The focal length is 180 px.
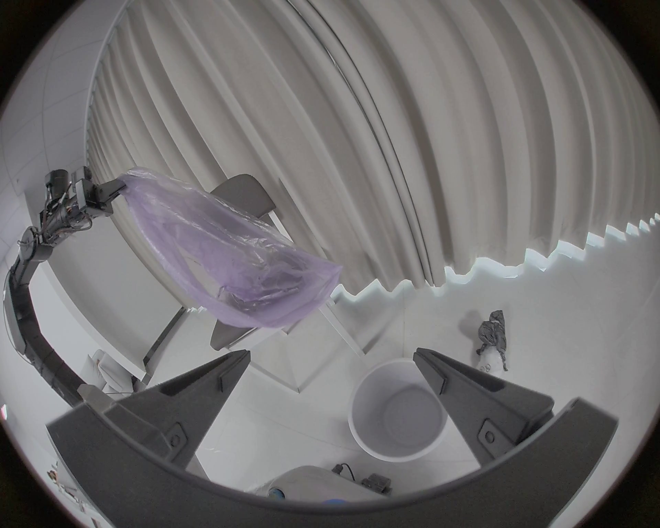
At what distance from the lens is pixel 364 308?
34.68 inches

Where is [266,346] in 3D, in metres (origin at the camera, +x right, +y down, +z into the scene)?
(-0.384, 0.496, 0.989)

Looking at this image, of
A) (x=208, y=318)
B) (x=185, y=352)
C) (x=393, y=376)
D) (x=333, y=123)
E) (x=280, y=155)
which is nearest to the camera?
(x=393, y=376)

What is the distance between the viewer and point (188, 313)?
2359mm

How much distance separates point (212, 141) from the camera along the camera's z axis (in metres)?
0.596

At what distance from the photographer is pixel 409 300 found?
77.7 cm

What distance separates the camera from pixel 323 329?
89.9 cm

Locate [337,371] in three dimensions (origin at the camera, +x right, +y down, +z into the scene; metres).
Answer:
(0.034, 0.443, 0.671)

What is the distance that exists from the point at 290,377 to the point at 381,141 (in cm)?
99.7

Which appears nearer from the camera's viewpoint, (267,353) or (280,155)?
(280,155)

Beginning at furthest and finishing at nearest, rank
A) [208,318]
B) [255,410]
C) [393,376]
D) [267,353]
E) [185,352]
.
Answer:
[208,318], [185,352], [267,353], [255,410], [393,376]

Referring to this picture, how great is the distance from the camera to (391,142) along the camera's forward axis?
0.447m

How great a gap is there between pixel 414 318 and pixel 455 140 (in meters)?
0.674

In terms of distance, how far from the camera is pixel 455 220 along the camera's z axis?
0.554 metres

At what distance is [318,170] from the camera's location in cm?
65.4

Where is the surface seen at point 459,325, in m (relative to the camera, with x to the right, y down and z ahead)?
(0.492, 0.230, 0.561)

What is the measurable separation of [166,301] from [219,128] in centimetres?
300.0

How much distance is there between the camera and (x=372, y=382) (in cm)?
40.5

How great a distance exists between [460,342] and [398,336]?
244 mm

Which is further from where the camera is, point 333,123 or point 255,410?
point 255,410

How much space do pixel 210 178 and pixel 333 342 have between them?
100.6 cm

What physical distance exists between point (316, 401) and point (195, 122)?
1.285m

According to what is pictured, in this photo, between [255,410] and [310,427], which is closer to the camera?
[310,427]
